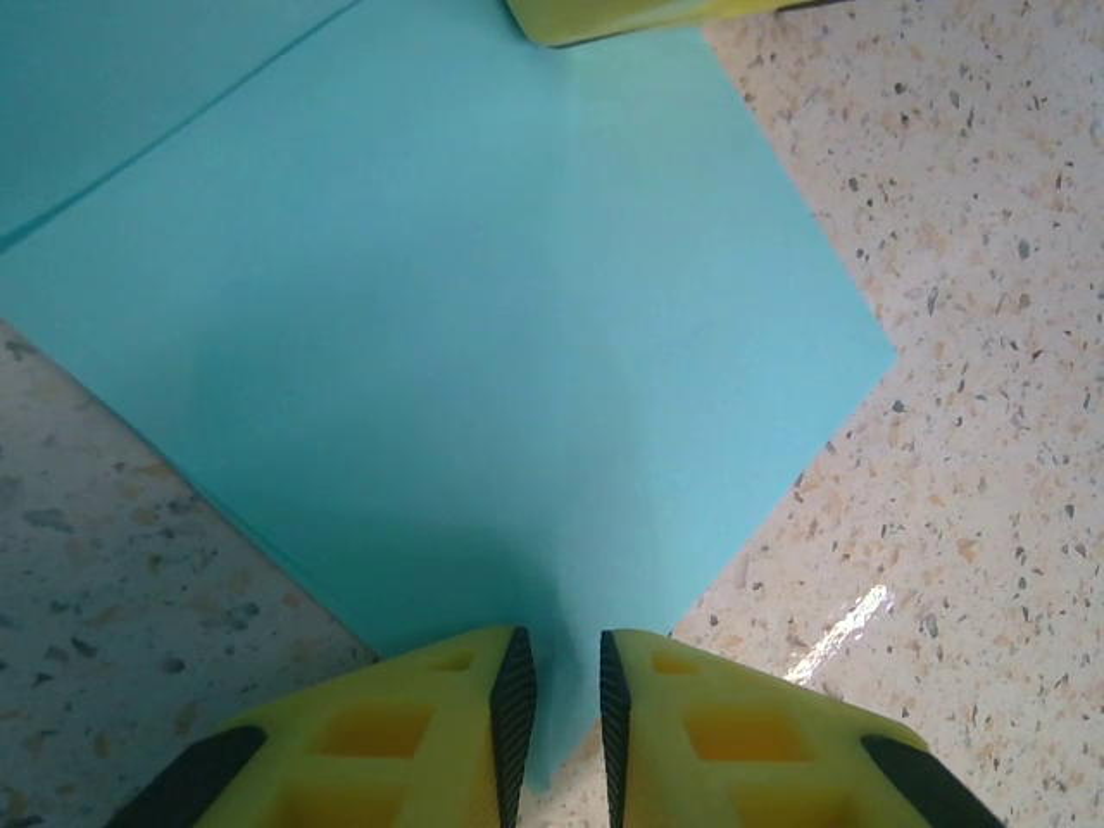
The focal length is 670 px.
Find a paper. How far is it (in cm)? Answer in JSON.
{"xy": [485, 314], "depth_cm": 8.9}
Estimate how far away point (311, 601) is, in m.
0.083
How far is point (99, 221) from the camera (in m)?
0.071
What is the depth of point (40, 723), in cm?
7.2
